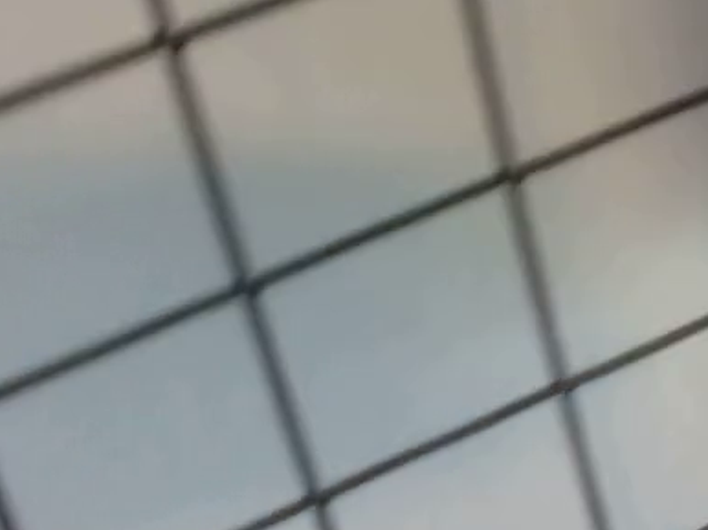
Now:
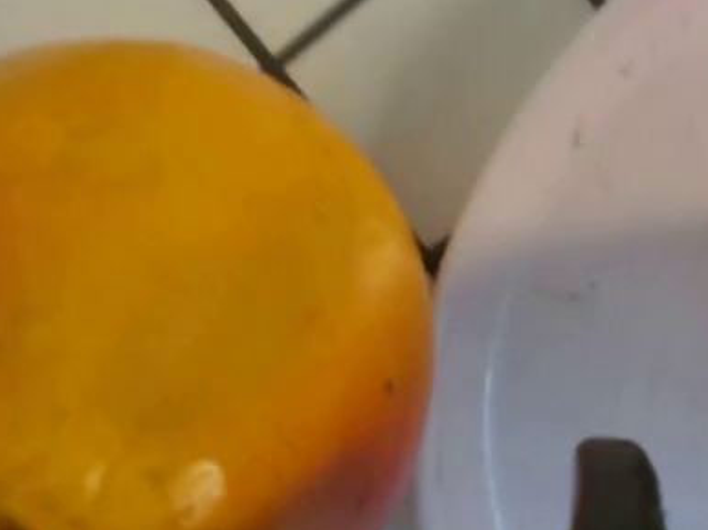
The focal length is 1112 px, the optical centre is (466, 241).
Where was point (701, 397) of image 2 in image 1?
out of view
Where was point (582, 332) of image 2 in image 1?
out of view
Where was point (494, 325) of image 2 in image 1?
out of view
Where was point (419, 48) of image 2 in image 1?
out of view
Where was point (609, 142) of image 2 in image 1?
out of view
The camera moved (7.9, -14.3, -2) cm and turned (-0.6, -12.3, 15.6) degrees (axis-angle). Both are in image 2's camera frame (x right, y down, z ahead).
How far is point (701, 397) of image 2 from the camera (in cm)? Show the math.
Same point in image 1: out of view, so can't triangulate
Estimated depth ≈ 19.8 cm
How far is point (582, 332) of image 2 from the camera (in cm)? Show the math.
Same point in image 1: out of view, so can't triangulate
Estimated depth ≈ 19.4 cm
